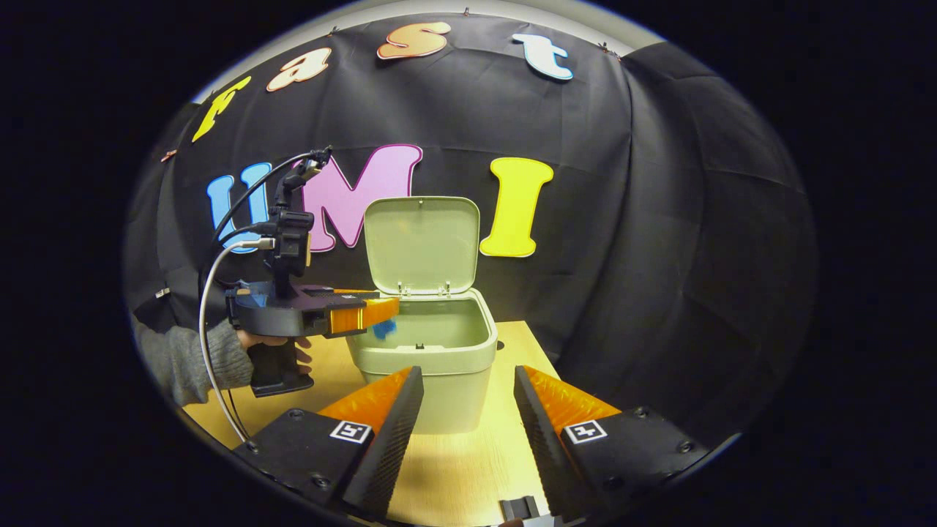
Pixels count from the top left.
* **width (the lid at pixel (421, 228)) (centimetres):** 19.7
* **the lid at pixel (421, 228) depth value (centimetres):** 38.0
